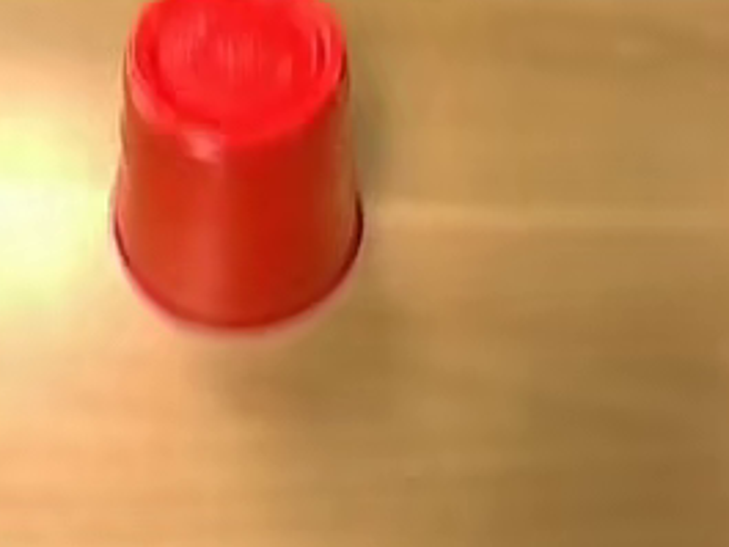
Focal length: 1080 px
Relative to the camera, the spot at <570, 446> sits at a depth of 39 cm.
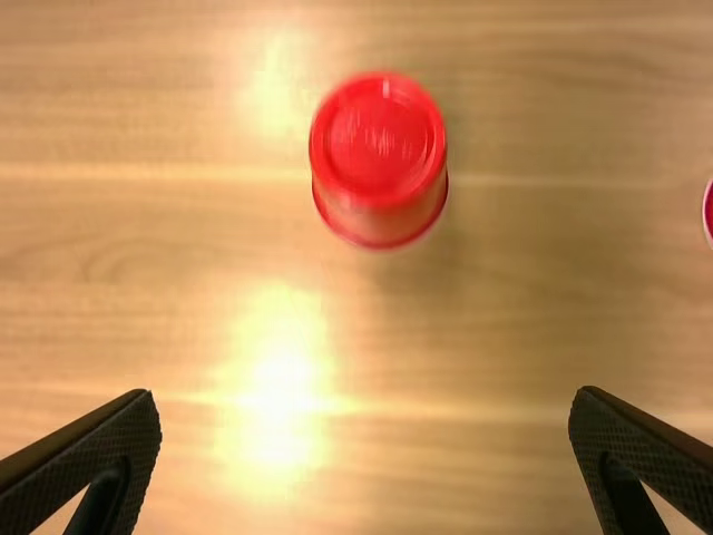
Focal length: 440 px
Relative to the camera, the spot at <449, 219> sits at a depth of 30 cm.
